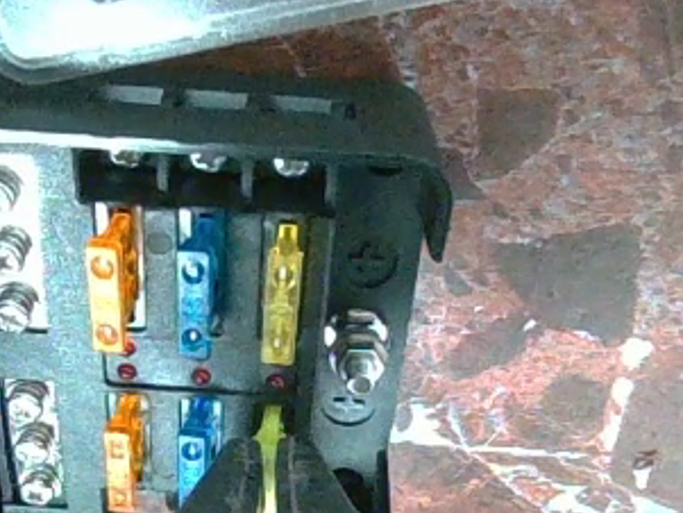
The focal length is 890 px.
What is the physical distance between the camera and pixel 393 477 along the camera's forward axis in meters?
0.189

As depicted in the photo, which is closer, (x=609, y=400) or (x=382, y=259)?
(x=382, y=259)

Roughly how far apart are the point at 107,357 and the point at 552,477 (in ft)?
0.327

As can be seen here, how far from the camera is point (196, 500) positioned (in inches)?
4.07

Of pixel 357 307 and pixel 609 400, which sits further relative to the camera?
pixel 609 400

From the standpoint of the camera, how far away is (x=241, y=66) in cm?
14.6

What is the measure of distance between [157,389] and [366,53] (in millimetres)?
64

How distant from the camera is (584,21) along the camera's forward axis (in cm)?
14.4

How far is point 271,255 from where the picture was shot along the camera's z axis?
0.133 meters

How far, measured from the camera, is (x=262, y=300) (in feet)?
0.455

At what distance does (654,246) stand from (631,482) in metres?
0.057

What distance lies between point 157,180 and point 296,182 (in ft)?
0.067

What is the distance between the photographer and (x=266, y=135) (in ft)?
0.400

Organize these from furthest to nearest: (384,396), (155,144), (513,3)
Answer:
(384,396) → (513,3) → (155,144)

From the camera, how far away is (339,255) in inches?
5.88

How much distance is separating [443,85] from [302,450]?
0.063 m

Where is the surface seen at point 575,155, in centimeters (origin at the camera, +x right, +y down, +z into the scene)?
(3.9, -1.7, 15.4)

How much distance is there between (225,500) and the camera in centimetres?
10.3

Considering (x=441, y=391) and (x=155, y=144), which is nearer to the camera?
(x=155, y=144)

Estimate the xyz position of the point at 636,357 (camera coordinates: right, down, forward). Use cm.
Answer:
(5.6, 2.0, 17.5)

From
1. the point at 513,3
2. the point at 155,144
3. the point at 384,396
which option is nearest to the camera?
the point at 155,144

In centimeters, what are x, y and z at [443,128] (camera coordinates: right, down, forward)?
(1.7, -2.1, 15.2)

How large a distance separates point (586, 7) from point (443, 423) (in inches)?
3.29
